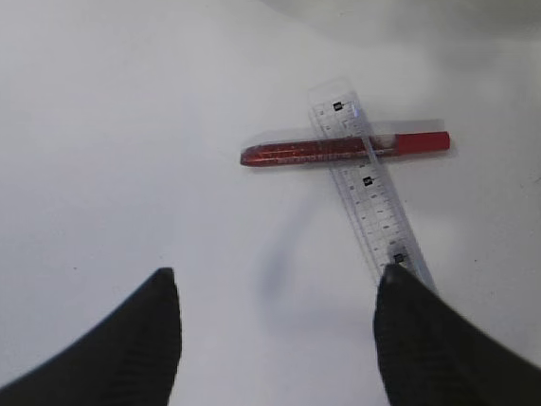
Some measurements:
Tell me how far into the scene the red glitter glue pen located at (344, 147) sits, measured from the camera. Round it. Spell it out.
Twenty-nine centimetres

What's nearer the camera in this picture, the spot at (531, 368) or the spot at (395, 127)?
The spot at (531, 368)

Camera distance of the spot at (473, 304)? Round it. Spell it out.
Twenty-nine centimetres

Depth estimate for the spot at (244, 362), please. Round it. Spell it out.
Thirty centimetres

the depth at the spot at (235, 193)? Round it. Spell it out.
Thirty centimetres

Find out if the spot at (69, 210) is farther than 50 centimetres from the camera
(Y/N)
N

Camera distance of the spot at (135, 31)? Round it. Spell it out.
Thirty-one centimetres

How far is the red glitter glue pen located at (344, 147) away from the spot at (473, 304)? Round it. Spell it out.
Thirteen centimetres

